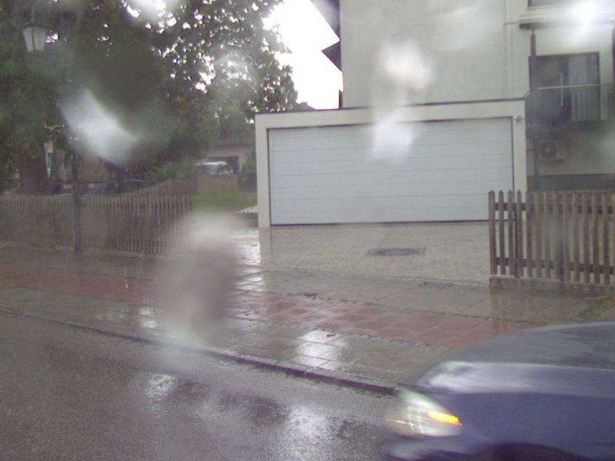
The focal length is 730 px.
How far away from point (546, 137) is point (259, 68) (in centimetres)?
864

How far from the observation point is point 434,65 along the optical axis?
22.0 metres

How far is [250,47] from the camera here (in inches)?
770

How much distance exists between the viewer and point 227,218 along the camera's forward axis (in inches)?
712

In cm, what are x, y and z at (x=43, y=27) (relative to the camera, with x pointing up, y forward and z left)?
(359, 1303, 480)

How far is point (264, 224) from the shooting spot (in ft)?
55.8

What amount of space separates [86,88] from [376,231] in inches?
325

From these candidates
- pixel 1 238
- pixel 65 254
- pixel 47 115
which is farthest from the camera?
pixel 47 115

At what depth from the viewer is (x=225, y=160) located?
52.2 metres

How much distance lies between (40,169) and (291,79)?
6.98 m

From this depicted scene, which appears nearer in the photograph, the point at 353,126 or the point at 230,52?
the point at 353,126

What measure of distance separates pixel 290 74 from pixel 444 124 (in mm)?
5075

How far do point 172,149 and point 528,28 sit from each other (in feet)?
76.3

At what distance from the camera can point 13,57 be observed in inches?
688

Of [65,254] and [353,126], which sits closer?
[65,254]

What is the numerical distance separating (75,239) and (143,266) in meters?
2.02

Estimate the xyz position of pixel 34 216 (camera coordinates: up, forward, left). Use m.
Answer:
(0.29, 14.91, 5.62)

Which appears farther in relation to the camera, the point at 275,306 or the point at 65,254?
the point at 65,254

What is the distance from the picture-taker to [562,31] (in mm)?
21282

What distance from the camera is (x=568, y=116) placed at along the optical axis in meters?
21.5

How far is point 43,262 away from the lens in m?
14.5

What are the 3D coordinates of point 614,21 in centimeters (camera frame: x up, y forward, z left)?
(578, 2095, -872)

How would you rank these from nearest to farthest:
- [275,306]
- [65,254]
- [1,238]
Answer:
[275,306]
[65,254]
[1,238]
